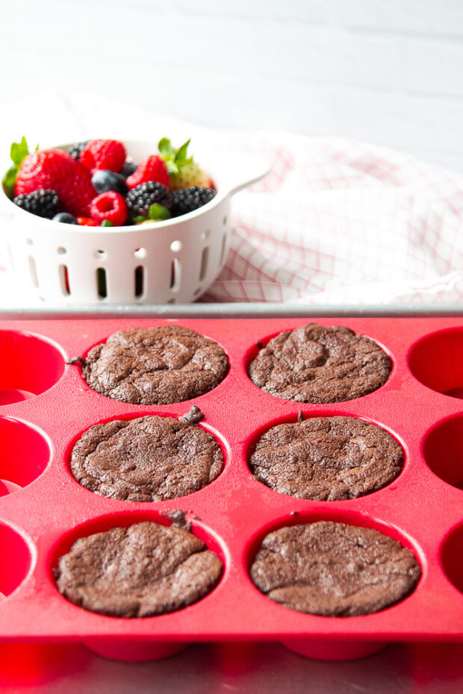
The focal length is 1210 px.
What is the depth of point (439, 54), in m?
0.830
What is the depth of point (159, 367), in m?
0.572
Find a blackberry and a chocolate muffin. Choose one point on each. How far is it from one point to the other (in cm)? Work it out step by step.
Blackberry: pixel (39, 202), depth: about 62.1 cm
Chocolate muffin: pixel (334, 569), depth: about 47.9 cm
Gap in the image plane: about 21.4 cm
Depth gap = 62.1 - 47.9 = 14.2 cm
Distance = sqrt(gap in the image plane^2 + depth gap^2) = sqrt(21.4^2 + 14.2^2) = 25.7 cm
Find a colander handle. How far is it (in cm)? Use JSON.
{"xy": [243, 171], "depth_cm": 65.7}
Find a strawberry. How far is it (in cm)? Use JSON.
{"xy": [54, 177], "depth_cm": 62.8}
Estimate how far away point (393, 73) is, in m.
0.857
